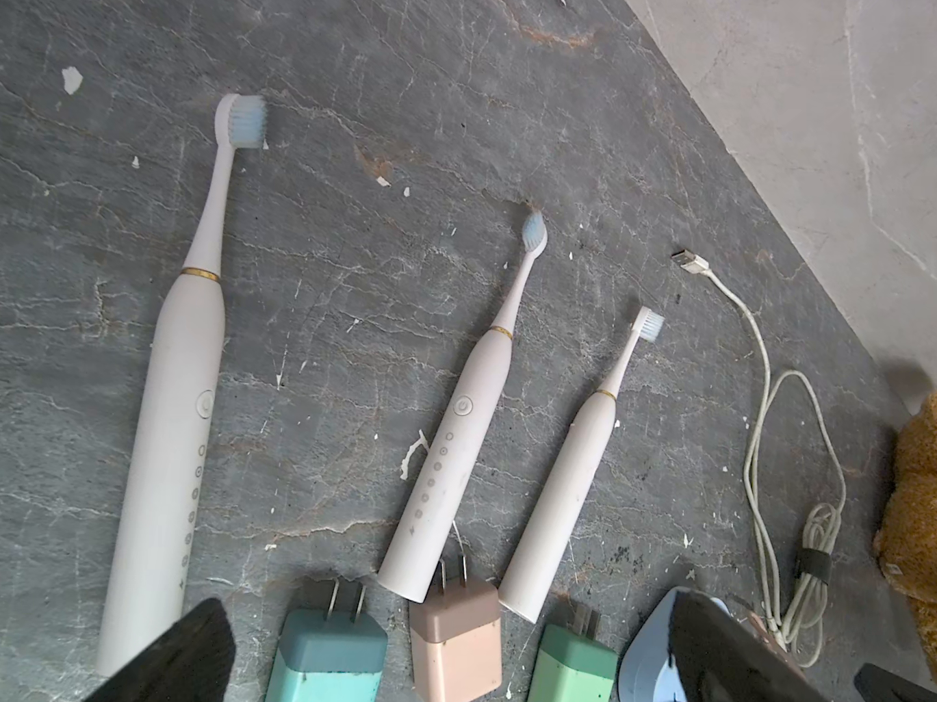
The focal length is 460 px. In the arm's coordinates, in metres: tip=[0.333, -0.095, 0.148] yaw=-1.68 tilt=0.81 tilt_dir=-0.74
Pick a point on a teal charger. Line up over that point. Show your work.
Teal charger: at (330, 655)
Spot straight below the gripper: (297, 532)
Offset right in the picture ≈ 0.010 m
Offset up in the picture ≈ -0.043 m
Picture right, in the arm's axes = (cos(yaw), sin(yaw)) = (cos(-1.68), sin(-1.68)) = (-0.109, -0.994)
Picture up, in the arm's axes = (-sin(yaw), cos(yaw)) = (0.994, -0.109)
Move = offset right · picture right + offset up · picture up = 0.010 · (-0.109, -0.994) + (-0.043) · (0.994, -0.109) = (-0.044, -0.005) m
Target = tip + move = (0.333, -0.095) + (-0.044, -0.005) = (0.289, -0.100) m
Length of the move = √((-0.044)² + (-0.005)²) = 0.044 m
Lined up to begin with (within 0.02 m)? 0.044 ≥ 0.02, so no
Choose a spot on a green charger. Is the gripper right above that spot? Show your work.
Green charger: at (576, 664)
Spot straight below the gripper: (297, 532)
Offset right in the picture ≈ 0.147 m
Offset up in the picture ≈ -0.073 m
Picture right, in the arm's axes = (cos(yaw), sin(yaw)) = (cos(-1.68), sin(-1.68)) = (-0.109, -0.994)
Picture up, in the arm's axes = (-sin(yaw), cos(yaw)) = (0.994, -0.109)
Move = offset right · picture right + offset up · picture up = 0.147 · (-0.109, -0.994) + (-0.073) · (0.994, -0.109) = (-0.089, -0.138) m
Target = tip + move = (0.333, -0.095) + (-0.089, -0.138) = (0.244, -0.233) m
Length of the move = √((-0.089)² + (-0.138)²) = 0.164 m
Lined up (within 0.02 m)? 0.164 ≥ 0.02, so no
